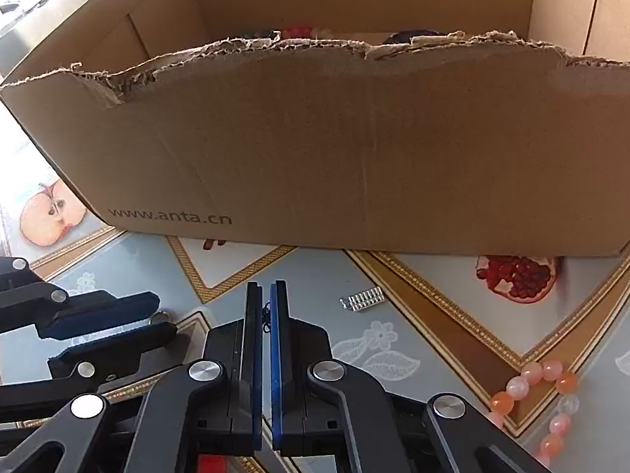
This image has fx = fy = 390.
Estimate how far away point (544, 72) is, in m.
0.073
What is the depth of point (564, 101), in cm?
7.7
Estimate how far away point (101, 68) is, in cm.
18.6
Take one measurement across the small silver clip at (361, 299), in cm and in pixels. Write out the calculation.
Physical size ≈ 1.7 cm
Edge pixels: (343, 306), (382, 293)
Apparent size = √((382 − 343)² + (306 − 293)²) = 41 px
